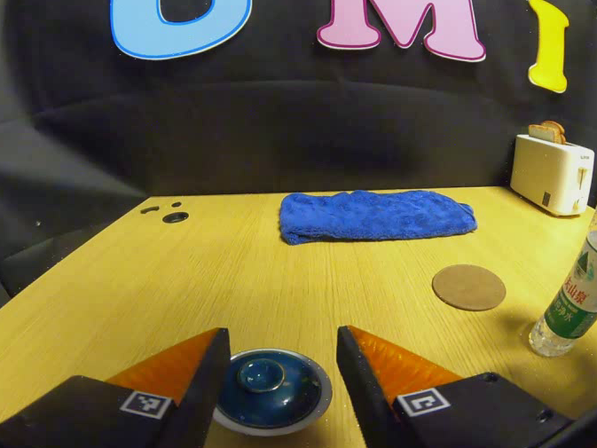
Relative to the camera, is the point at column 144, row 326 farther off than the point at column 134, row 94? -> No.
Can you tell me whether the point at column 477, row 350 or the point at column 332, row 115 is closer to the camera? -> The point at column 477, row 350.
How much is the distance from the point at column 332, row 115 to the point at column 43, row 255 (centimeters)? Say it as you would aloud. -> Eighty-one centimetres.
Quick one: depth of the point at column 73, row 45 (centimeters)? Say it as you would aloud. -> Thirty-three centimetres.
Which is the closer of the two, the point at column 43, row 255 or the point at column 62, row 301? -> The point at column 62, row 301.
The point at column 477, row 350 from the point at column 134, row 94, distance (centimeters)? Say it as you would aloud. -> Seventy-one centimetres.
